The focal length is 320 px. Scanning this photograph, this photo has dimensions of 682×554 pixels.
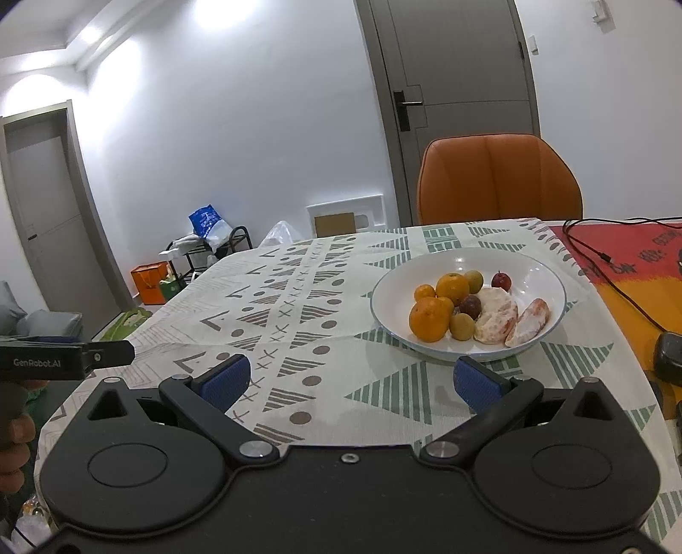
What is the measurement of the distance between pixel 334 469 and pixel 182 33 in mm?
2467

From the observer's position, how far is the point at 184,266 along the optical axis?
7.286 feet

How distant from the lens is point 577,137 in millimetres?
1018

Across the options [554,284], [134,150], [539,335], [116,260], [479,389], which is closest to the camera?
[479,389]

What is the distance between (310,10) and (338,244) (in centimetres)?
164.4

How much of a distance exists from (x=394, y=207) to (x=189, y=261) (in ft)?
5.222

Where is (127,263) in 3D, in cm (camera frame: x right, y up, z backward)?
(-200.8, 16.3, -234.5)

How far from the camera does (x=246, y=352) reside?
1.175ft

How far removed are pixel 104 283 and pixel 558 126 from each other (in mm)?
3456

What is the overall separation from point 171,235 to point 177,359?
7.212 feet

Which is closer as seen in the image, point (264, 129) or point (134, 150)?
point (264, 129)

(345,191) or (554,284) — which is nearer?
(554,284)

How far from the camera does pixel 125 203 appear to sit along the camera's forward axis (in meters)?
2.112

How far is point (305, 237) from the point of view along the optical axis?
1.982 meters

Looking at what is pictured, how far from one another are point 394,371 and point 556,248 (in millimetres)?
304

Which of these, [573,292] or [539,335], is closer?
[539,335]

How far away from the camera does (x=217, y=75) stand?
156.4cm

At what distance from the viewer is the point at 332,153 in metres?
1.724

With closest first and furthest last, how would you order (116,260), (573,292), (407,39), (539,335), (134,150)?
(539,335) → (573,292) → (407,39) → (134,150) → (116,260)

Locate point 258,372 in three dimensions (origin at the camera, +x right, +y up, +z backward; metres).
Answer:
(-0.097, -0.096, -0.318)

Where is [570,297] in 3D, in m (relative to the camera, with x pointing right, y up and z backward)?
(0.256, -0.018, -0.307)

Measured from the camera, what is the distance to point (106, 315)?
2.201 metres

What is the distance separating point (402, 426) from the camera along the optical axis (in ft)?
0.742
